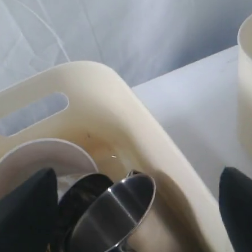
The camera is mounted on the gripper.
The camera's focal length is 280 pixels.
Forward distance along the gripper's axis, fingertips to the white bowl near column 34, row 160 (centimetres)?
13.3
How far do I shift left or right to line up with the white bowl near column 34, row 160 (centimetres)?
left 9.8
